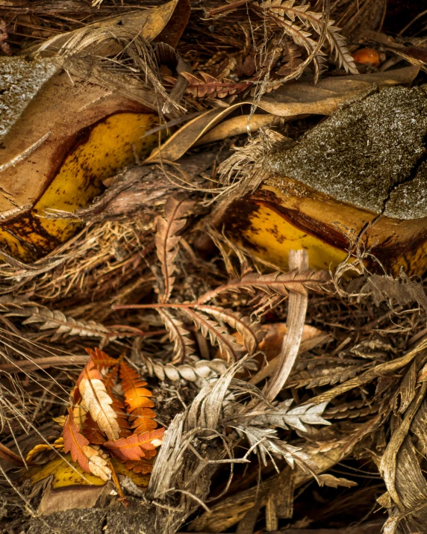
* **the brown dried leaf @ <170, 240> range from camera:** 15.7 inches
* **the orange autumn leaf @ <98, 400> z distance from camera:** 15.0 inches
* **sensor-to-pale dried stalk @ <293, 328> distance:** 15.5 inches
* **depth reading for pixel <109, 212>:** 15.9 inches
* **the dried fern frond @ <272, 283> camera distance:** 15.4 inches
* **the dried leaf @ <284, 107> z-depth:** 14.9 inches
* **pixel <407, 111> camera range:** 14.4 inches
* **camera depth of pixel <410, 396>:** 15.0 inches
